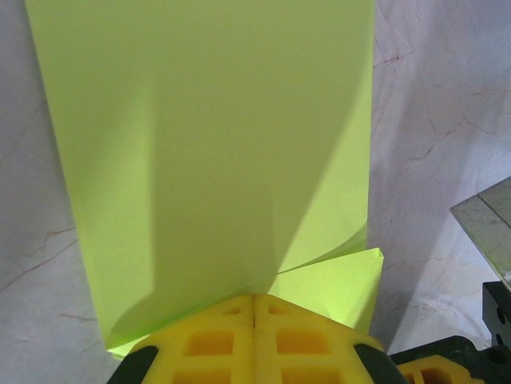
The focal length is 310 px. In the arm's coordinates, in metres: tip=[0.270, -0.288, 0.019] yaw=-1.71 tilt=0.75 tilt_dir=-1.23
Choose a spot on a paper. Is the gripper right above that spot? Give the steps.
Paper: pixel (211, 119)
Where the gripper would land: (248, 309)
Gap right in the picture ≈ -0.013 m
Gap up in the picture ≈ 0.055 m
Picture right, in the arm's axes = (cos(yaw), sin(yaw)) = (cos(-1.71), sin(-1.71)) = (-0.139, -0.990)
Picture up, in the arm's axes = (-sin(yaw), cos(yaw)) = (0.990, -0.139)
Move = gap right × picture right + gap up × picture up = -0.013 × (-0.139, -0.990) + 0.055 × (0.990, -0.139) = (0.056, 0.005) m
New position = tip + move = (0.270, -0.288) + (0.056, 0.005) = (0.326, -0.283) m
Distance to move = √(0.056² + 0.005²) = 0.056 m
Lined up (within 0.02 m)? 0.056 ≥ 0.02, so no
